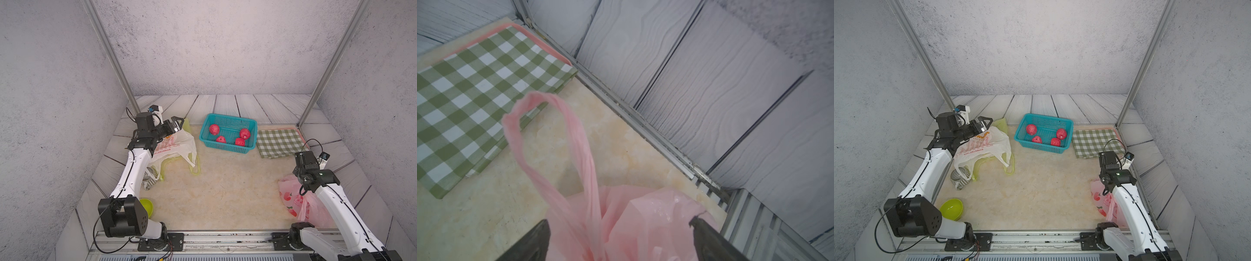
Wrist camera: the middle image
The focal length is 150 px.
1. remaining end effector advance to the rail @ (642, 126)? In m, please. Reply in plain English.
0.249 m in the pointing direction.
2. How much left-right adjustment before the fingers are lined up with the rail @ (642, 126)? In m, please. Reply in plain English.
I'd say 0.044 m to the right.
